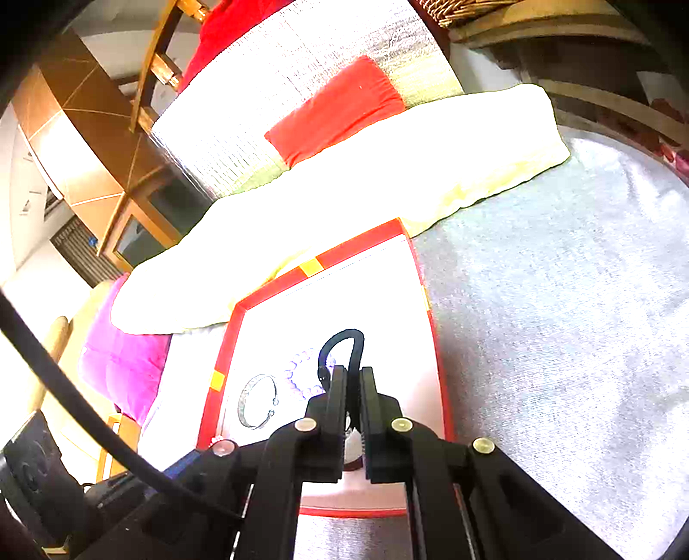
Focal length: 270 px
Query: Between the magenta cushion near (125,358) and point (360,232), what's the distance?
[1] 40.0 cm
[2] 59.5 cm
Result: 2
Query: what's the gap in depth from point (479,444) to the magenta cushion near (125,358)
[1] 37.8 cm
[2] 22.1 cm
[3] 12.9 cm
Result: 1
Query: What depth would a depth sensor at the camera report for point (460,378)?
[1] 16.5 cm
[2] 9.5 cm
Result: 1
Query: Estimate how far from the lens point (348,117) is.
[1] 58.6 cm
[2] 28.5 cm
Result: 1
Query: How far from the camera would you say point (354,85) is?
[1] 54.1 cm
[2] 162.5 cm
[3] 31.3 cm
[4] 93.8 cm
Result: 1
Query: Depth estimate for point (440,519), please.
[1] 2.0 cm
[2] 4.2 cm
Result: 2
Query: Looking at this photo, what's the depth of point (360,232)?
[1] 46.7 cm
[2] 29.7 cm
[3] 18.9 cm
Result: 2
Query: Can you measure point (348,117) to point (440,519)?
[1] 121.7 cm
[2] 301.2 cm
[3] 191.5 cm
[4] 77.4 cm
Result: 4
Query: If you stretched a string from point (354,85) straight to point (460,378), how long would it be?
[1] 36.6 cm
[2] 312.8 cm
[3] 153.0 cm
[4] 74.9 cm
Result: 4
